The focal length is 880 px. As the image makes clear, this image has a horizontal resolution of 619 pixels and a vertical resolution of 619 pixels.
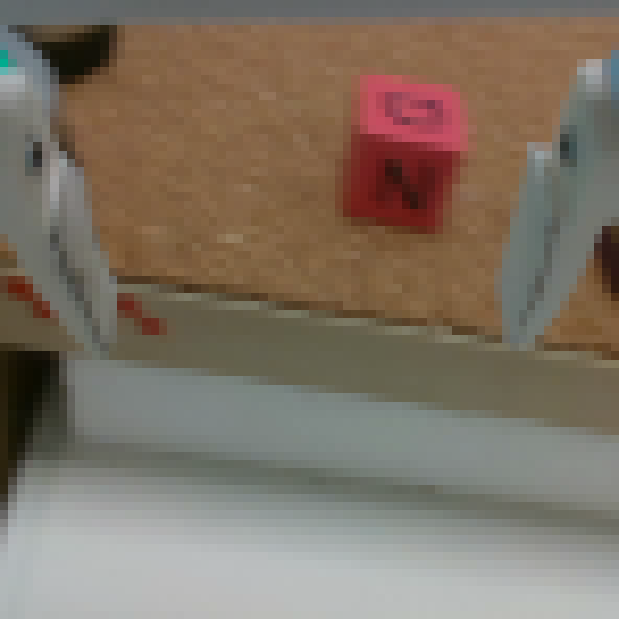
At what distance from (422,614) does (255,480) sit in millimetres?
82

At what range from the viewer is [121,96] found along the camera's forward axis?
329 mm

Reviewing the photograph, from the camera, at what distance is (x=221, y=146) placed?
319mm

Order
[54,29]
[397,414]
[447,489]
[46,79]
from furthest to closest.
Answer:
[447,489] → [397,414] → [54,29] → [46,79]

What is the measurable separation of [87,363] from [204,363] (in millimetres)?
54

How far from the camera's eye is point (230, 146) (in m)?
0.320

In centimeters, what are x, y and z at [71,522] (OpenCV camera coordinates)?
(-8.8, 7.9, 33.0)

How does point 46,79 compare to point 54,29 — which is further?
point 54,29

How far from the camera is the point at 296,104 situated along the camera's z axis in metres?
0.344

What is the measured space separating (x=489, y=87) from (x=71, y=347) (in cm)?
20.5

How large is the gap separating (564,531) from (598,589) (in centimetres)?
2.6

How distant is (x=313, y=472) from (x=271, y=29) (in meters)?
0.189

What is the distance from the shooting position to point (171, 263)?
0.276 m

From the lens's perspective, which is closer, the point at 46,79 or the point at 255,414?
the point at 46,79

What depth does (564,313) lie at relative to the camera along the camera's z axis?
29.0cm

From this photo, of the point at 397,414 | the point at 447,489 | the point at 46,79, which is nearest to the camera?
the point at 46,79

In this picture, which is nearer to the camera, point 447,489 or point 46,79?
point 46,79

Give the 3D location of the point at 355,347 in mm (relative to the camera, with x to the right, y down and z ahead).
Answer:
(15, 12, 285)

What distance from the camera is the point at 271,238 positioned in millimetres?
291

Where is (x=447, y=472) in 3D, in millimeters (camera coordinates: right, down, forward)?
(56, 66, 356)

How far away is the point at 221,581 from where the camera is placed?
0.324 meters

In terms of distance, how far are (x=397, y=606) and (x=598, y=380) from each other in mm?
113

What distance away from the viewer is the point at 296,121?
1.104 feet
